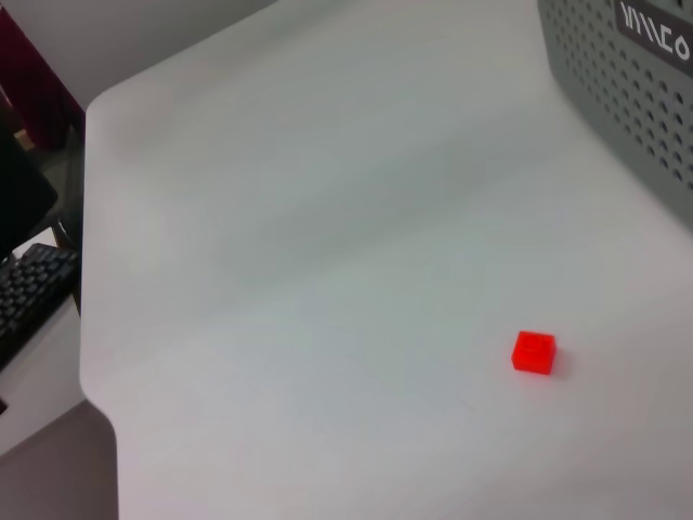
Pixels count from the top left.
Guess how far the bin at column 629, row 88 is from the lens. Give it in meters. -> Approximately 0.297 meters
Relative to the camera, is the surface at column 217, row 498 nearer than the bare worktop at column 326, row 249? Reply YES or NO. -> YES
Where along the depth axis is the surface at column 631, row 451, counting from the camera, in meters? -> Approximately 0.257 meters
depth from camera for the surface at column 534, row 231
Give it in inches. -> Approximately 13.6 inches
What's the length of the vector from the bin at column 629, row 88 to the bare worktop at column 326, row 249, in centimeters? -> Approximately 18.4 centimeters
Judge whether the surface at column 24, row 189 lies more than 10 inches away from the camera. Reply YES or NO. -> YES
